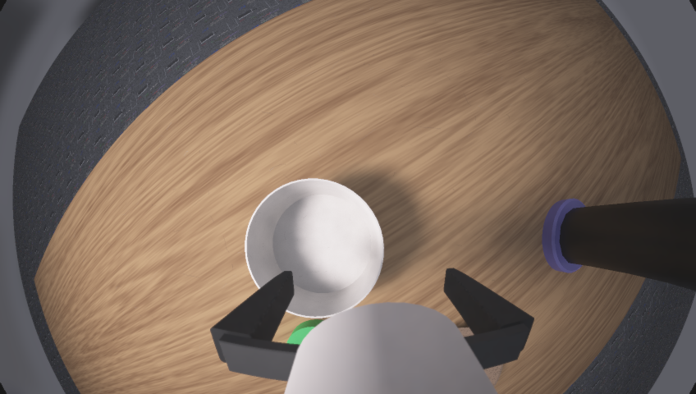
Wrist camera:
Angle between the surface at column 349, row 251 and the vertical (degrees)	90 deg
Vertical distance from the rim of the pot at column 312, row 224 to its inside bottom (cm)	5 centimetres
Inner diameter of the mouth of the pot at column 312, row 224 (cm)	10 centimetres
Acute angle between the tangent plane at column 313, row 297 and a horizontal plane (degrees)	82 deg
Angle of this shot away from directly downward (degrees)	7 deg
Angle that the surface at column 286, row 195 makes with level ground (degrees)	85 deg
